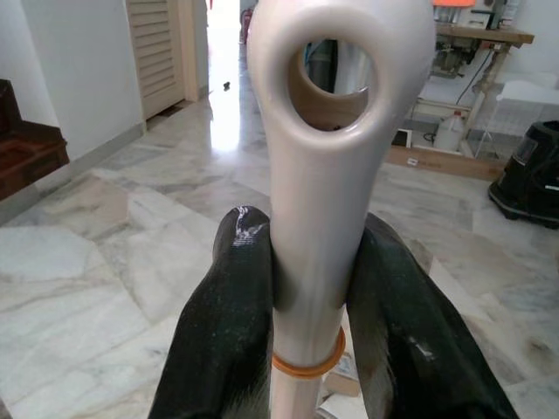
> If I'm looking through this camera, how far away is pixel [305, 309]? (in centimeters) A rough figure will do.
9 centimeters.
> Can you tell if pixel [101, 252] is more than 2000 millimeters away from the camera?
No.
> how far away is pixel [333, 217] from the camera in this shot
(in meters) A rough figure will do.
0.07 meters.
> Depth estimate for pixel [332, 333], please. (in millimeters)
99 millimeters.
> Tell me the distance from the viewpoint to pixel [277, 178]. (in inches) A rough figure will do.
3 inches.
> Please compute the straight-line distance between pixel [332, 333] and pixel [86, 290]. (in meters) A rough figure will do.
1.23 meters.
